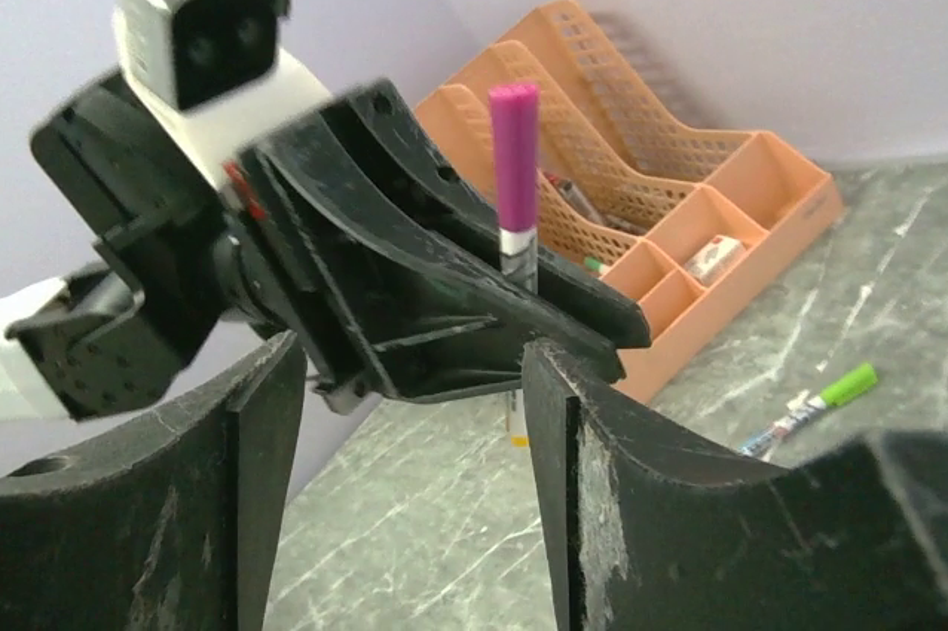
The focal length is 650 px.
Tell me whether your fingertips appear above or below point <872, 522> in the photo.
above
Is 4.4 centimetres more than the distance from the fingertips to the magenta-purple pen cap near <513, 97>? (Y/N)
N
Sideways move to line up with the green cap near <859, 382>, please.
30.3 centimetres to the right
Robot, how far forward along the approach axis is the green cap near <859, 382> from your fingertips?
15.1 centimetres
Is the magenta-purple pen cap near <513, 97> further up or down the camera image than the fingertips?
up
